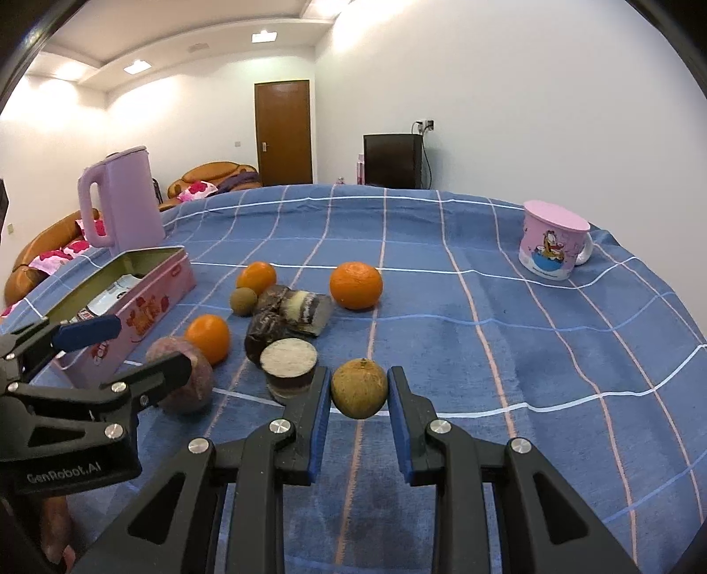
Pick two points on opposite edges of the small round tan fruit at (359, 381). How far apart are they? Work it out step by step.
True size ≈ 2.6 cm
Opposite edges: (359, 358), (359, 419)
Size in the image = 419 - 358 = 61 px
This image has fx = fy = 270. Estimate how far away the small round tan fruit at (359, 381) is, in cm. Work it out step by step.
Depth = focal length · true size / size in the image = 270 · 2.6 / 61 = 11.5 cm
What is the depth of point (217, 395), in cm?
15.7
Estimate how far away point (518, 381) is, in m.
0.153
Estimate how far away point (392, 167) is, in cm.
168.1
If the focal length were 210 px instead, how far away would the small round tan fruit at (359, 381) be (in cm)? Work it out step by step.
Depth = focal length · true size / size in the image = 210 · 2.6 / 61 = 9.0 cm
